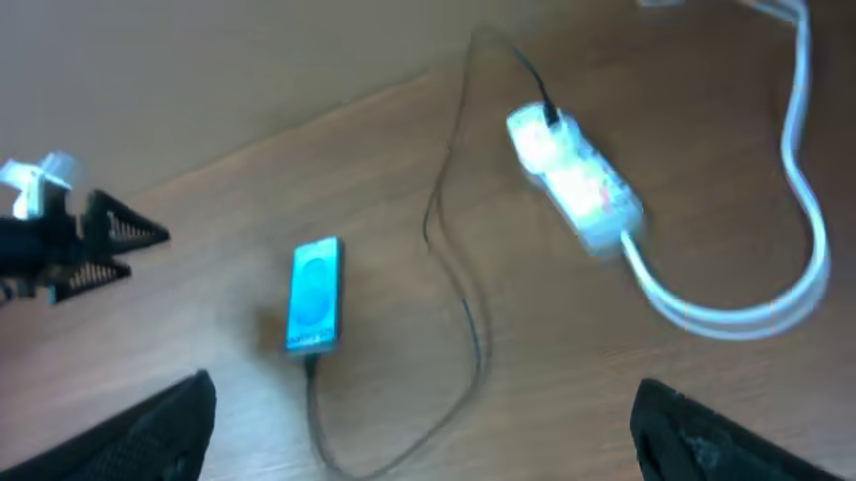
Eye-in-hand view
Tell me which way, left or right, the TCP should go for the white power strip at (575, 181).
right

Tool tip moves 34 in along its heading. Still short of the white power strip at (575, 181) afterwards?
no

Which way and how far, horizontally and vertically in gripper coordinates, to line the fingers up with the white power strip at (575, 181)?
right: 6.5 in / down: 2.7 in

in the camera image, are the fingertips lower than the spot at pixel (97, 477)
no

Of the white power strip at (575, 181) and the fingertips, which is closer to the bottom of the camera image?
the fingertips

